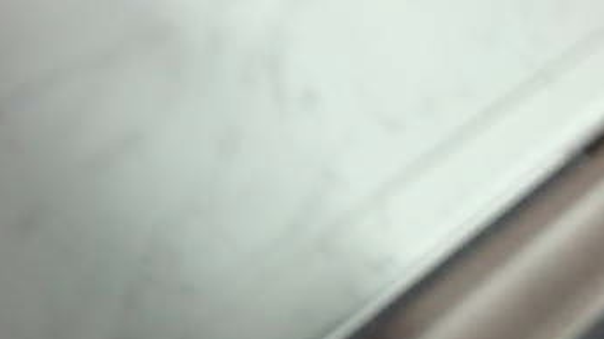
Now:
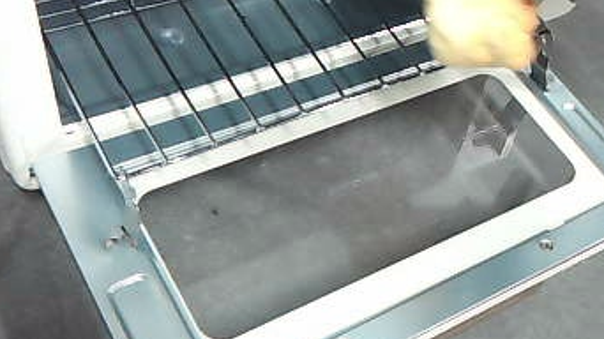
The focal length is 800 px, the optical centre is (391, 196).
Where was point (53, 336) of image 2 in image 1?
out of view
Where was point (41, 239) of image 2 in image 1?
out of view
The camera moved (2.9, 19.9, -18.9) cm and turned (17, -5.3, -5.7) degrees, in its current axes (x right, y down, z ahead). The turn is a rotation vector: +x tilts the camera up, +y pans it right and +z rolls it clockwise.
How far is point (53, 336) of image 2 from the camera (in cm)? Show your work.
Match in image 1: out of view, so can't triangulate
Depth by eye ≈ 37.2 cm
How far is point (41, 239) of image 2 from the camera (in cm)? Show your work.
Match in image 1: out of view, so can't triangulate
Depth by eye ≈ 39.8 cm
